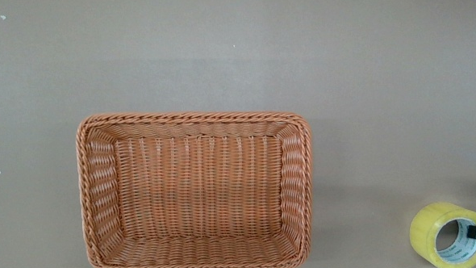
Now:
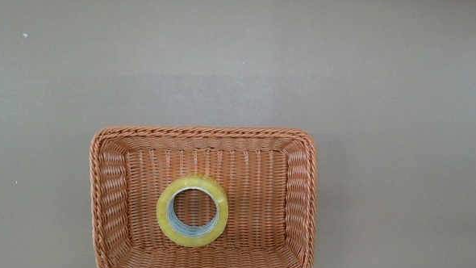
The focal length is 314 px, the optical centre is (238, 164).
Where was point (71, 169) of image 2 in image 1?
[58, 160]
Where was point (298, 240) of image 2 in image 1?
[294, 227]
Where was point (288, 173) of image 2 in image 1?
[282, 158]
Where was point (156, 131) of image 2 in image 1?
[144, 118]
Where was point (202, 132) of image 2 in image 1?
[193, 118]
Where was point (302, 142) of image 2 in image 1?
[296, 126]
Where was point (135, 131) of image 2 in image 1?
[123, 118]
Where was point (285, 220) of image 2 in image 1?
[280, 207]
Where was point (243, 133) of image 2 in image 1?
[235, 118]
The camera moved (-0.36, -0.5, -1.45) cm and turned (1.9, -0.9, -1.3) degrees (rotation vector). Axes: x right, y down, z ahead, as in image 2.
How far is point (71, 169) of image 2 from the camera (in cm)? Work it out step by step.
Match in image 1: (58, 160)
Lens distortion: small
Without the rotation = (58, 160) rotated by (-1.9, 0.9, 1.3) degrees = (65, 166)
Disparity in x = 65 - 71 = -6 px, too small to triangulate
Estimated depth: about 53.0 cm
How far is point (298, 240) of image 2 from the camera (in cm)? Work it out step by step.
Match in image 1: (294, 227)
Lens distortion: small
Without the rotation = (294, 227) rotated by (-1.9, 0.9, 1.3) degrees = (298, 239)
Disparity in y = 239 - 240 = -1 px, too small to triangulate
Estimated depth: about 49.7 cm
